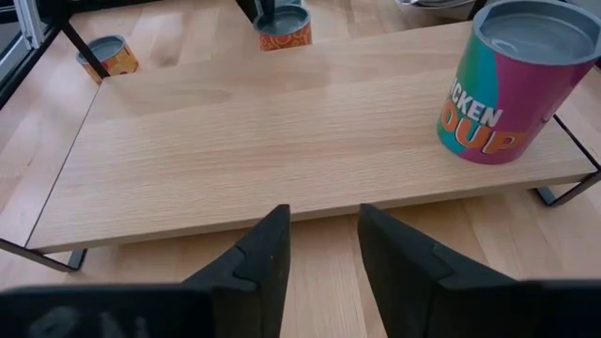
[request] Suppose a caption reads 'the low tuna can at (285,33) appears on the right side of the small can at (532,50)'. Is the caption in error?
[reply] yes
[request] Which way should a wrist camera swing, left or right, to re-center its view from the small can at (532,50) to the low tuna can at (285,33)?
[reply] left
